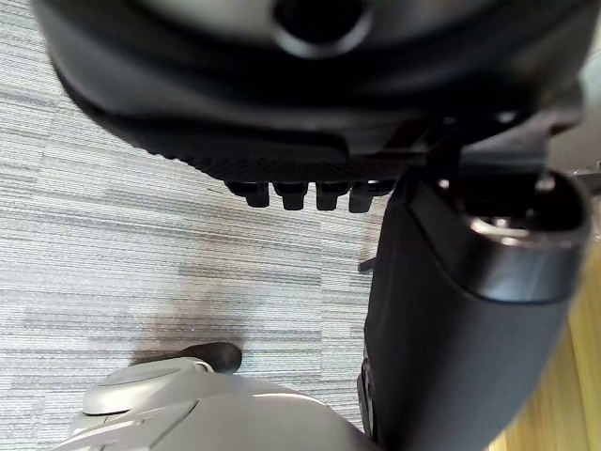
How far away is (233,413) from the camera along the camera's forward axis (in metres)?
0.092

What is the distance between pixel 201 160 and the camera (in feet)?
0.224

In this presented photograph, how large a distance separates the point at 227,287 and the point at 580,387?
1.756ft

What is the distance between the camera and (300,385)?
56.3 cm

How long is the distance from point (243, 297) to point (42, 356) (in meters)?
0.320

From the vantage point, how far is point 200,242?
547 mm

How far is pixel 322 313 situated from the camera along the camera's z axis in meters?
0.611

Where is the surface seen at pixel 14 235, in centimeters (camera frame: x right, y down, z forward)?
(-48.6, -0.9, 44.6)

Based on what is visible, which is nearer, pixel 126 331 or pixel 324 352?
pixel 126 331

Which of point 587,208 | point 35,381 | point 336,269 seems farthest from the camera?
point 336,269

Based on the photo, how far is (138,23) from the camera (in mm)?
38

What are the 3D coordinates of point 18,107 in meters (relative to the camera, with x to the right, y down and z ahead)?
(-0.521, -0.235, 0.479)

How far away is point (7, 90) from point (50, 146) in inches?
5.05

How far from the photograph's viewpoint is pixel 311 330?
1.949ft

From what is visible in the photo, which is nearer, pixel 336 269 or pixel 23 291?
pixel 23 291

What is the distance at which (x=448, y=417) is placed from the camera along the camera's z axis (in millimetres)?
53

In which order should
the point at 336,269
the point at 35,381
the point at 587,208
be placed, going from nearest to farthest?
the point at 587,208
the point at 35,381
the point at 336,269

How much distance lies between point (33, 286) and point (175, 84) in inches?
23.35

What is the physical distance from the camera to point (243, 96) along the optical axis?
0.155ft

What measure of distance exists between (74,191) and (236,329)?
37.7cm

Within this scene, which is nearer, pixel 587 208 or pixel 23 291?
pixel 587 208

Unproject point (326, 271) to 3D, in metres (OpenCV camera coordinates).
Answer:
(0.030, 0.069, 0.633)

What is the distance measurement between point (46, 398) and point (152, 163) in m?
0.425
